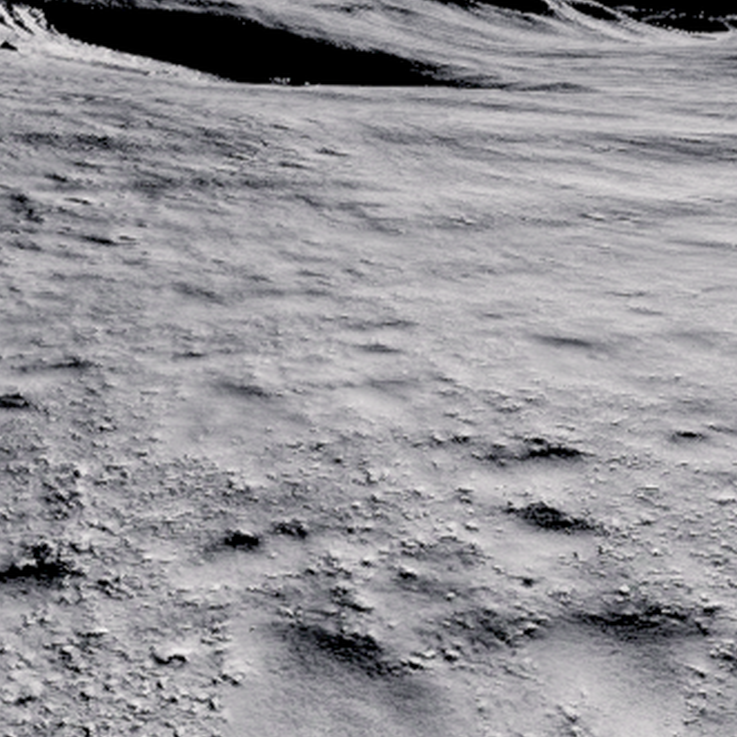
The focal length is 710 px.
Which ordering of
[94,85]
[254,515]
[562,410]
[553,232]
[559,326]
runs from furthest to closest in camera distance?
[94,85] → [553,232] → [559,326] → [562,410] → [254,515]

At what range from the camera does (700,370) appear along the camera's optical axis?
7947 mm

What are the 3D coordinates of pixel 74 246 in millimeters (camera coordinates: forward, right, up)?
(14457, -5678, 2460)

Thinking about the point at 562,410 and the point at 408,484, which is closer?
the point at 408,484

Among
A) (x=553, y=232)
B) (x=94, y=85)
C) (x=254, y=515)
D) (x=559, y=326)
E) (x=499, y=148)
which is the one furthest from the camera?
(x=94, y=85)

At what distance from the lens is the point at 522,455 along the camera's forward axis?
6.34m

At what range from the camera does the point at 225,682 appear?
4.20 metres

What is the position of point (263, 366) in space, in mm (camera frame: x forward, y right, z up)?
(8675, -1205, 60)

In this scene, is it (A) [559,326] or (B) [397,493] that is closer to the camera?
(B) [397,493]

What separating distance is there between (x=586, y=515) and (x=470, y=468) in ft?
3.69

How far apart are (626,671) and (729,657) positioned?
611 millimetres

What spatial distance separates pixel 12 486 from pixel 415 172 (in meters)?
19.4

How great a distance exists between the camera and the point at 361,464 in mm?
6387

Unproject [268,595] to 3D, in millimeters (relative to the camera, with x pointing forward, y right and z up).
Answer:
(4856, -623, -1455)

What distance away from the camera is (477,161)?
87.1 feet

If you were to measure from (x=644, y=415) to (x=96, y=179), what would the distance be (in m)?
17.8

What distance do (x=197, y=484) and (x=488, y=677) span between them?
3.13 m

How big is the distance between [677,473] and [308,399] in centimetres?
376

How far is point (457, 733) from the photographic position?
3736 mm

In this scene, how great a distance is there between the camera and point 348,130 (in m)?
31.3

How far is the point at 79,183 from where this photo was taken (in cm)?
1970

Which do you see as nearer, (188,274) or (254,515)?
(254,515)

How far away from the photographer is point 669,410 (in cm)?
702
